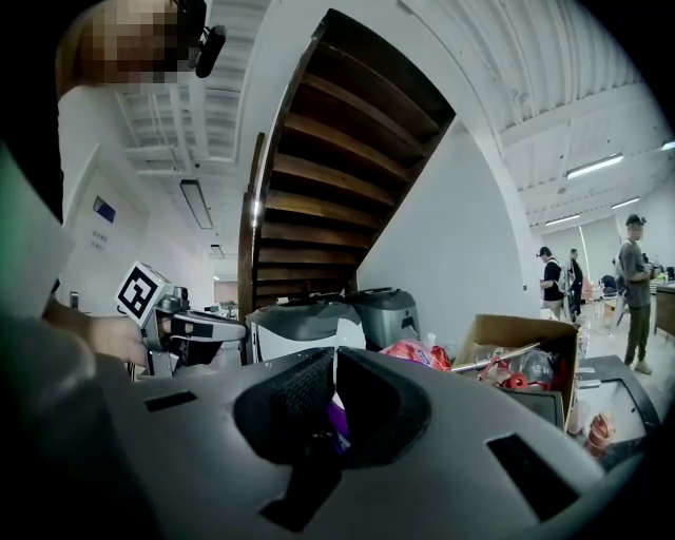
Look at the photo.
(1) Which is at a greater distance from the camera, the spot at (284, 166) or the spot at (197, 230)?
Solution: the spot at (197, 230)
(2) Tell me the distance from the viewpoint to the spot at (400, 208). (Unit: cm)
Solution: 150 centimeters
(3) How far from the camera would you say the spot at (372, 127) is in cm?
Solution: 90 centimeters
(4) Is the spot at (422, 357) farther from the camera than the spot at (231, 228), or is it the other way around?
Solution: the spot at (231, 228)
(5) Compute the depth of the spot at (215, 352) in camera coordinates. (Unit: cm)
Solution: 20 centimeters
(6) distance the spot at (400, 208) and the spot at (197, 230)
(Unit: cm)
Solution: 382 centimeters
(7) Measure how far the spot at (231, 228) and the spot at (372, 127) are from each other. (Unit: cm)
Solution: 319 centimeters
